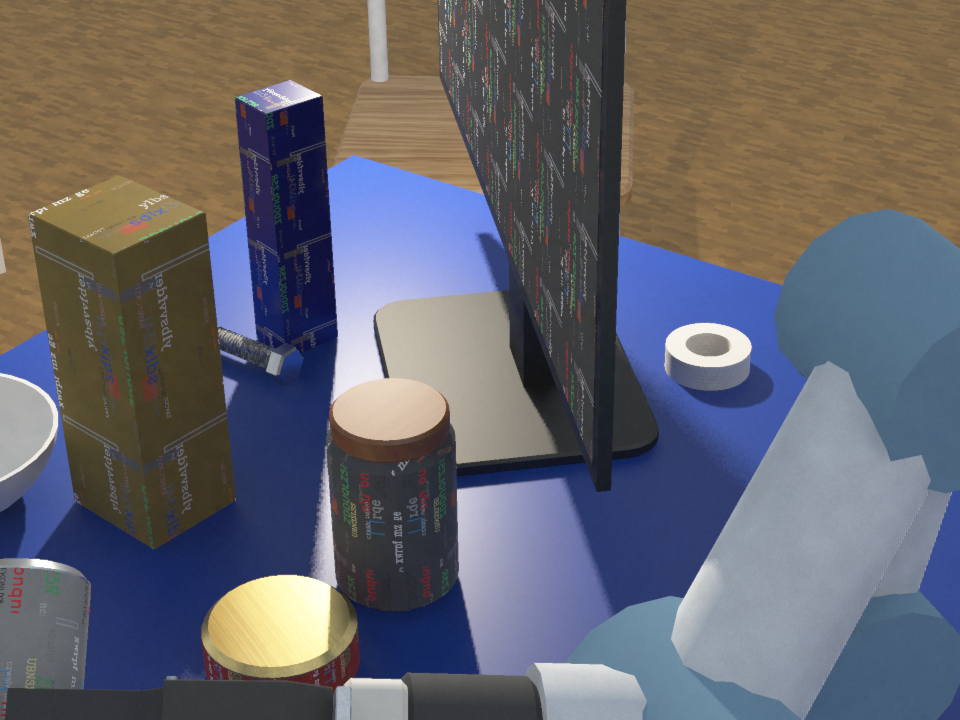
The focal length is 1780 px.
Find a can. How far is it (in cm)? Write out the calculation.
Pixel: (282, 633)
Opposite edges: (203, 622), (358, 639)
Span in the image = √((358 - 203)² + (639 - 622)²) = 156 px
True span ≈ 8.5 cm
Distance = focal length × true span / span in the image = 1780 × 8.5 / 156 = 97.0 cm
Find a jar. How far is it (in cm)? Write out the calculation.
Pixel: (393, 494)
Opposite edges: (389, 378), (395, 611)
Span in the image = √((395 - 389)² + (611 - 378)²) = 233 px
True span ≈ 13.4 cm
Distance = focal length × true span / span in the image = 1780 × 13.4 / 233 = 102.4 cm
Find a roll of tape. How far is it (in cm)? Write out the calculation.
Pixel: (702, 368)
Opposite edges: (665, 357), (750, 357)
Span in the image = 750 - 665 = 85 px
True span ≈ 5.8 cm
Distance = focal length × true span / span in the image = 1780 × 5.8 / 85 = 121.5 cm
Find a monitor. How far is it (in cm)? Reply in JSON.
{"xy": [555, 239], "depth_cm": 98.6}
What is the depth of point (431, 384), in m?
1.22
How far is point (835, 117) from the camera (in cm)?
384.1
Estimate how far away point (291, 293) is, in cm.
124.7
